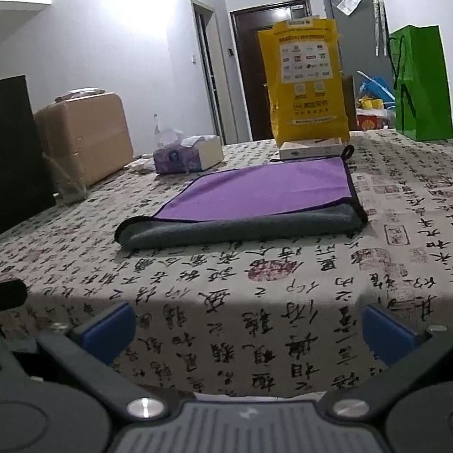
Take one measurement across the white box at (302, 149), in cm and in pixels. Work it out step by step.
Physical span ≈ 13.6 cm
Opposite edges: (279, 151), (344, 146)
Apparent span = √((344 − 279)² + (151 − 146)²) = 65 px
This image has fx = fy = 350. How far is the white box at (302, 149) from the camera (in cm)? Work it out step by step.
Distance = focal length × physical span / apparent span = 350 × 13.6 / 65 = 73.2 cm
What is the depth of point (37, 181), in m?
0.69
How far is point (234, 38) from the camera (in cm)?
464.7
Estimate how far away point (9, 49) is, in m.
3.10
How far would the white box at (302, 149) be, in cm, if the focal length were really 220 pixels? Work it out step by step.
Distance = focal length × physical span / apparent span = 220 × 13.6 / 65 = 46.0 cm
